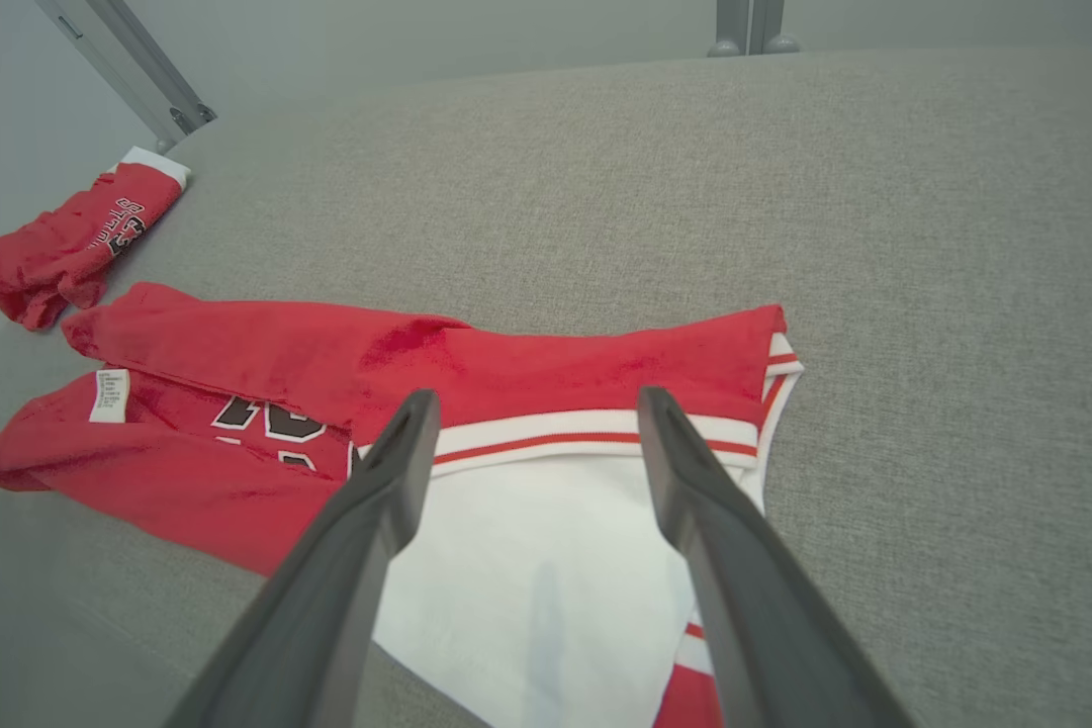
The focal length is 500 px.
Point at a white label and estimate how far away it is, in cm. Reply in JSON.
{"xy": [112, 377], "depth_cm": 29.0}
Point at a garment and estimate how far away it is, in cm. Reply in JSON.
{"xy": [36, 269], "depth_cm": 39.2}
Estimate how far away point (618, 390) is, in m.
0.199
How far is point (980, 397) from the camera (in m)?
0.185
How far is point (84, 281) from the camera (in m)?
0.388
